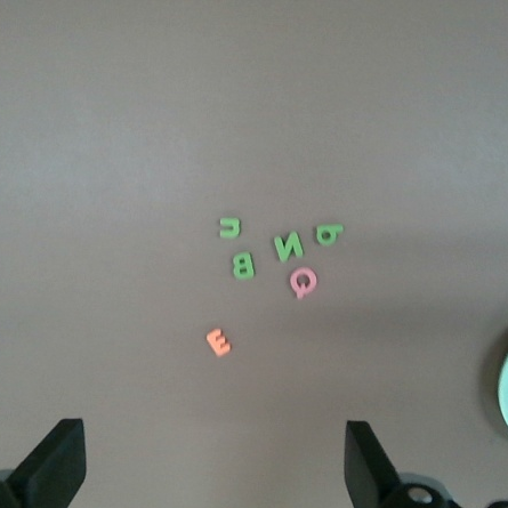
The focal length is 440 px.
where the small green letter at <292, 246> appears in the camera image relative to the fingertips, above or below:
Above
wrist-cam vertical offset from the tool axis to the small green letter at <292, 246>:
Up: 2.7 inches
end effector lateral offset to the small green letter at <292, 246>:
Right: 2.9 inches
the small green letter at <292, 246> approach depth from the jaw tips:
15.8 inches
